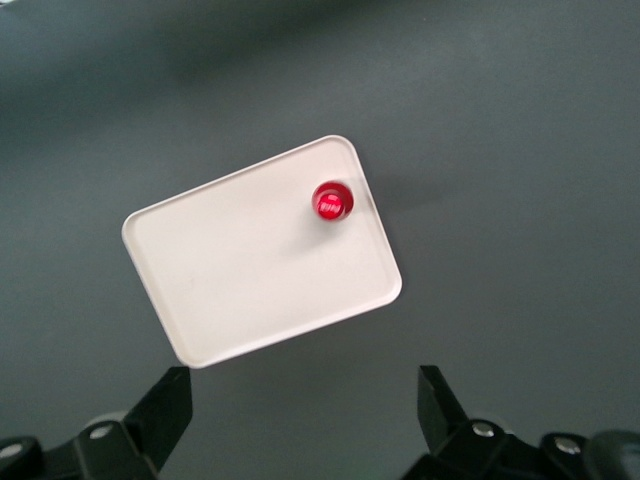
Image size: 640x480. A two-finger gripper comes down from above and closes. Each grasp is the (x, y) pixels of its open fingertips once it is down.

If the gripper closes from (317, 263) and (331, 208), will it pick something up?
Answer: No

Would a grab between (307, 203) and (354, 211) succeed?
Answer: Yes

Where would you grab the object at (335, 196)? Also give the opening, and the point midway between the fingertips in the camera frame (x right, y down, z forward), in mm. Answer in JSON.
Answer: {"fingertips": [[296, 191], [367, 209]], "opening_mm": 83, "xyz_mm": [8, -45, 440]}

